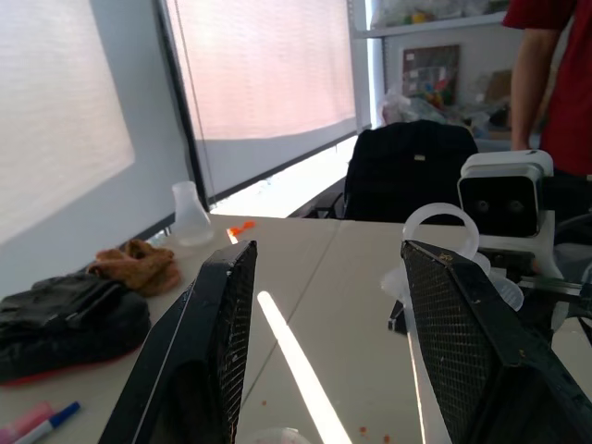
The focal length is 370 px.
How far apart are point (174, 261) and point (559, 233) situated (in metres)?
0.66

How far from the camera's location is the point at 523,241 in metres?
0.21

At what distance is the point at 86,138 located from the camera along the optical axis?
2.872 ft

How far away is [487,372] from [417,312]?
36 millimetres

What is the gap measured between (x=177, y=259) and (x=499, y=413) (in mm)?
741

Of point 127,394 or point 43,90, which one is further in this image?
point 43,90

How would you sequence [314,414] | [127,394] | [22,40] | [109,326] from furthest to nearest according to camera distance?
[22,40]
[109,326]
[314,414]
[127,394]

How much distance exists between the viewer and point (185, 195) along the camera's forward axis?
2.557 ft

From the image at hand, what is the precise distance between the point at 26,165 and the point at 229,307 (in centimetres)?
89.6

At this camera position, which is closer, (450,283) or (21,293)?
(450,283)

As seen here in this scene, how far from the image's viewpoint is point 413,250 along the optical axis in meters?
0.10

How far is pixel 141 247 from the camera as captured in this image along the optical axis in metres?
0.73

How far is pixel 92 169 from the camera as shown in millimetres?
896

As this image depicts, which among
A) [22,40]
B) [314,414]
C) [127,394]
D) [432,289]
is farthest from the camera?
[22,40]

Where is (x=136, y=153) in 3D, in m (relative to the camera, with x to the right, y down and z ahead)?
(-0.441, -0.194, 1.009)

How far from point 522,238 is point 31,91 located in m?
0.93

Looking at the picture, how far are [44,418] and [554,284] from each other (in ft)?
1.67

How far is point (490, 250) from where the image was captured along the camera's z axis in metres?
0.22

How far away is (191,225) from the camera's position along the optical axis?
0.80 metres

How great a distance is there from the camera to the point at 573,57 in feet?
2.79

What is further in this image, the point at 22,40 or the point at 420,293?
the point at 22,40

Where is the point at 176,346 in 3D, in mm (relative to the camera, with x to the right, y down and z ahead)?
(-20, 21, 61)

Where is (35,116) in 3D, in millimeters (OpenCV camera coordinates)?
(-554, -228, 770)
